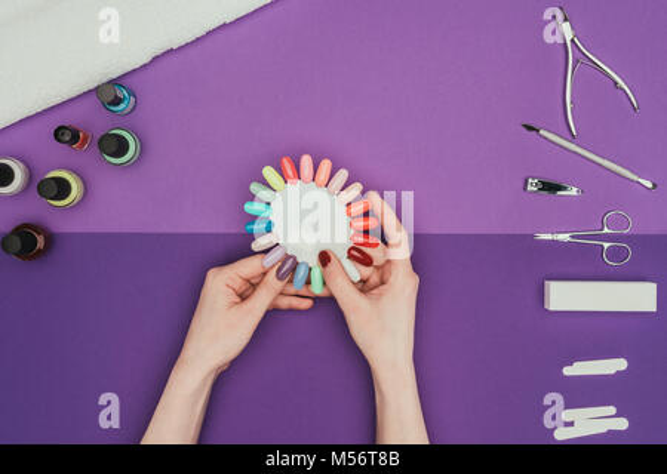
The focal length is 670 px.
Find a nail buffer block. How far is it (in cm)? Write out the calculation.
Position in the image: (601, 296)
Opposite edges: (544, 295), (657, 296)
Apparent span = sqrt((657 - 544)^2 + (296 - 295)^2) = 113 px
Actual span: about 9.4 cm
Distance = focal length * actual span / apparent span = 670 * 9.4 / 113 = 55.7 cm
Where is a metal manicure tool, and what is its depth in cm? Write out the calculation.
Position in the image: (592, 64)
Opposite edges: (561, 8), (638, 111)
Apparent span = sqrt((638 - 561)^2 + (111 - 8)^2) = 129 px
Actual span: about 10.8 cm
Distance = focal length * actual span / apparent span = 670 * 10.8 / 129 = 56.1 cm
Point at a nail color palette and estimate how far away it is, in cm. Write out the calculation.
Position in the image: (309, 219)
Opposite edges: (263, 175), (359, 274)
Apparent span = sqrt((359 - 263)^2 + (274 - 175)^2) = 138 px
Actual span: about 11.5 cm
Distance = focal length * actual span / apparent span = 670 * 11.5 / 138 = 55.8 cm
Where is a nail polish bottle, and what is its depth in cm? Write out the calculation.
Position in the image: (61, 188)
Opposite edges: (37, 185), (83, 190)
Apparent span = sqrt((83 - 37)^2 + (190 - 185)^2) = 46 px
Actual span: about 3.8 cm
Distance = focal length * actual span / apparent span = 670 * 3.8 / 46 = 55.3 cm
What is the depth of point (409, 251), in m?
0.568
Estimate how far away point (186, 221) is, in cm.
57.8
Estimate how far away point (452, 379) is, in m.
0.576
